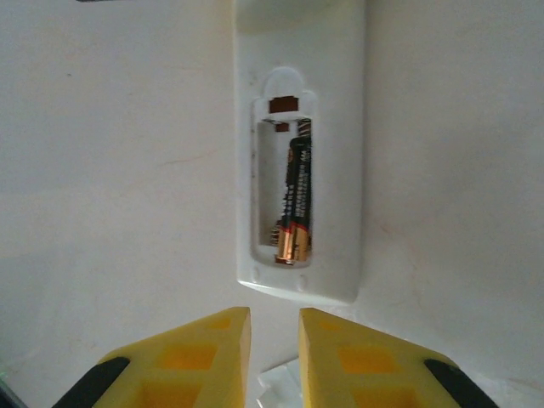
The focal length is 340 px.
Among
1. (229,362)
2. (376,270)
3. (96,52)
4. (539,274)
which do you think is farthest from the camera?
(96,52)

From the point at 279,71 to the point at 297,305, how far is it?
0.10m

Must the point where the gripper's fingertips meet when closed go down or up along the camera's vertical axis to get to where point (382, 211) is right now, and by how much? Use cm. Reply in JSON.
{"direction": "up", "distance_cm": 3.1}

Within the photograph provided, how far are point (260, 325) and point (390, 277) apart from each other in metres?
0.07

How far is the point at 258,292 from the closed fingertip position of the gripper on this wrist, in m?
0.06

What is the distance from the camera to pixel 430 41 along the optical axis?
109 millimetres

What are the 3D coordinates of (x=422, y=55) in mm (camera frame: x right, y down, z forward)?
(51, -50, 111)

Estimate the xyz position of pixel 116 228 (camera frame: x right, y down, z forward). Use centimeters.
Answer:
(-9.3, 1.5, 20.1)

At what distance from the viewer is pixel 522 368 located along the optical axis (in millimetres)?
107

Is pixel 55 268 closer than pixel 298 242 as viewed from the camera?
No

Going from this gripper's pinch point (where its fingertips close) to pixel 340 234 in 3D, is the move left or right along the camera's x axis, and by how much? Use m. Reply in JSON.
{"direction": "right", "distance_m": 0.023}

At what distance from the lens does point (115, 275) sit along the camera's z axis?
0.21m

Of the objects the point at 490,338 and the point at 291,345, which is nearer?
the point at 490,338

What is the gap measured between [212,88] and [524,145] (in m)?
0.12

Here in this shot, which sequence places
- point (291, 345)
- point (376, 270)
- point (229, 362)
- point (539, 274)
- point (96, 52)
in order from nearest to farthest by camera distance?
point (229, 362), point (539, 274), point (376, 270), point (291, 345), point (96, 52)

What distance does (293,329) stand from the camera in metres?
0.15

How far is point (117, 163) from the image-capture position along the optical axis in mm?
193

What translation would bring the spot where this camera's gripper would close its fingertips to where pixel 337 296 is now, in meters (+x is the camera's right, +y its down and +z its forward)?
(0.022, -0.001, 0.023)

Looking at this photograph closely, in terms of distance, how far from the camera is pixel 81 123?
206mm

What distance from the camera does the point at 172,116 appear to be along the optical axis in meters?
0.17

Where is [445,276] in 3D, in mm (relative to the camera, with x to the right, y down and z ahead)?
(61, 25, 115)

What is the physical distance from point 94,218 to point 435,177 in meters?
0.19

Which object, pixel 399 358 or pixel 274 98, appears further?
pixel 274 98

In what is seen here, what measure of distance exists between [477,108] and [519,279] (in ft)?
0.18

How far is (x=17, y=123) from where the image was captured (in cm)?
24.4

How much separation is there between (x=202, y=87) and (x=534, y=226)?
0.14m

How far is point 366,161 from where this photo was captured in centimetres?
12.4
